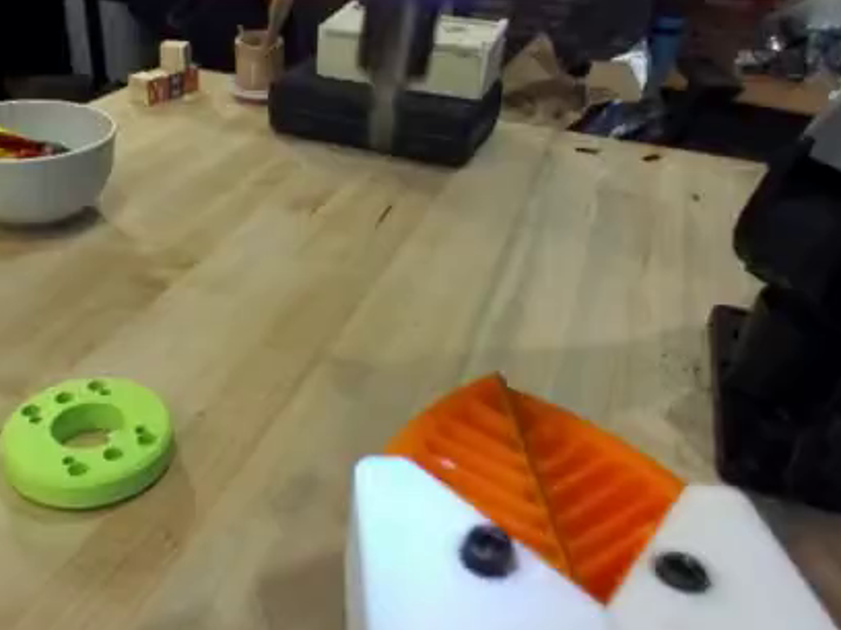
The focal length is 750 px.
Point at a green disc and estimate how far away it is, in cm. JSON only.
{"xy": [85, 435], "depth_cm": 41.7}
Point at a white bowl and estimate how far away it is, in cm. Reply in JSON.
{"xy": [25, 190], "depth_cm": 57.7}
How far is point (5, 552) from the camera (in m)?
0.353
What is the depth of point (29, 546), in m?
0.357
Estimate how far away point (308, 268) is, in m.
0.596
